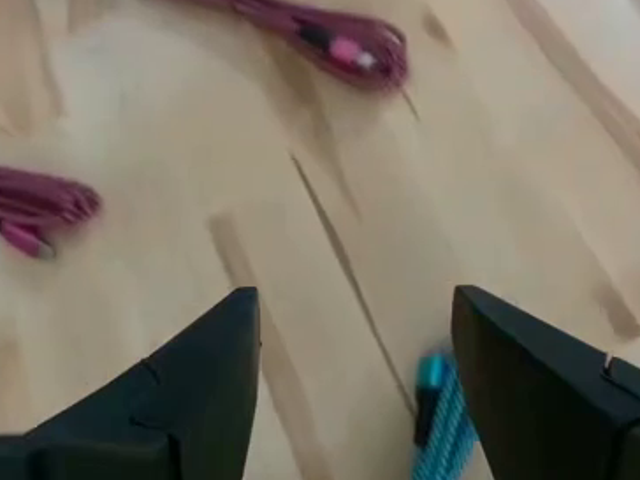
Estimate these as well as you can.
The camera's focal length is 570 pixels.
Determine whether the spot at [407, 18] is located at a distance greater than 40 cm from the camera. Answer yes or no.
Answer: No
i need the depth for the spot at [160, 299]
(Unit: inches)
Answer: 9.0 in
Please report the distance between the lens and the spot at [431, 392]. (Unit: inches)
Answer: 7.8 in
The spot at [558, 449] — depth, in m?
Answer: 0.077 m
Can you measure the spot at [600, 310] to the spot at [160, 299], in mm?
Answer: 166 mm
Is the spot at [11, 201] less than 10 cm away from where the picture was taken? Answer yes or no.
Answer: No
